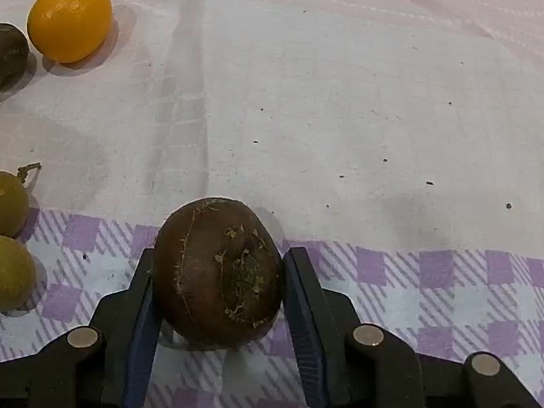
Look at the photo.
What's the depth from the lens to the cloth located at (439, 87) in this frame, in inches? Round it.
6
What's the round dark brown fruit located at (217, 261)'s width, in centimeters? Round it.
4
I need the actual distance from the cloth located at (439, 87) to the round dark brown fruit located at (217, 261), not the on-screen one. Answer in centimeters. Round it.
13
